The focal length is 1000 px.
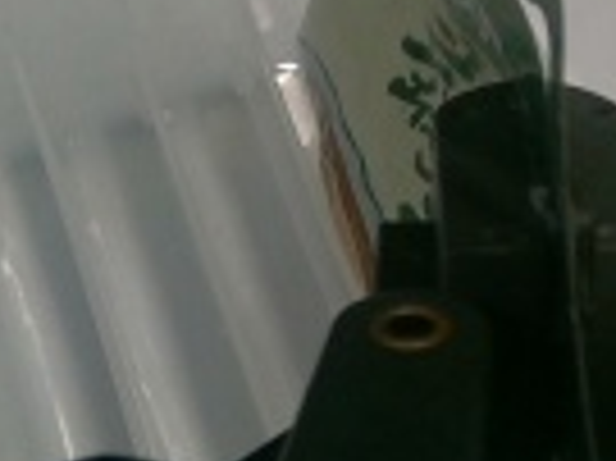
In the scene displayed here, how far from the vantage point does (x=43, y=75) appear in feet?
0.760

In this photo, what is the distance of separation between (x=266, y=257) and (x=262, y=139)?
32mm

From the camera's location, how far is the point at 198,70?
0.822 feet

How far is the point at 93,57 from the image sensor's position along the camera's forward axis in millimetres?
233

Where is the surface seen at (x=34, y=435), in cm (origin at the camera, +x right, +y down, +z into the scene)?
(-6.0, 4.5, 24.0)

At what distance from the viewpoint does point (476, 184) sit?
0.089 m

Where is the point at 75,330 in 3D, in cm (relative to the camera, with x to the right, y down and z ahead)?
(-5.4, 2.3, 24.7)

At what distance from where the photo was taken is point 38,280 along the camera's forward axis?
0.250 meters

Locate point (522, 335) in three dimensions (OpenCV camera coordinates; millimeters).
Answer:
(18, 9, 81)

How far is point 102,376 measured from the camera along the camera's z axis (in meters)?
0.244

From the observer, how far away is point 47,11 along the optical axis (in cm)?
21.4

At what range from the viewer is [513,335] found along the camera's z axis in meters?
0.081

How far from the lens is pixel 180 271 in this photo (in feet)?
0.825
